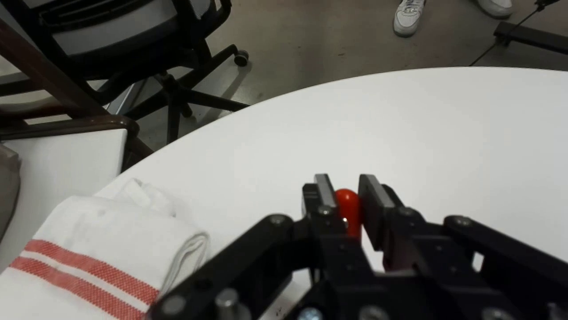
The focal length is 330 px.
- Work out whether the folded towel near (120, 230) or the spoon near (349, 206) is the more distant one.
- The folded towel
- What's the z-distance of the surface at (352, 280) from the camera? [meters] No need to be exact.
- 0.08 meters
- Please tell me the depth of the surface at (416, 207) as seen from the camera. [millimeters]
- 264 millimeters
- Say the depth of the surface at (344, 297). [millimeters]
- 79 millimeters
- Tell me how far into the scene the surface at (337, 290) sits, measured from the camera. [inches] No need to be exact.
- 3 inches
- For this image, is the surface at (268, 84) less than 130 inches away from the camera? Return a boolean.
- True
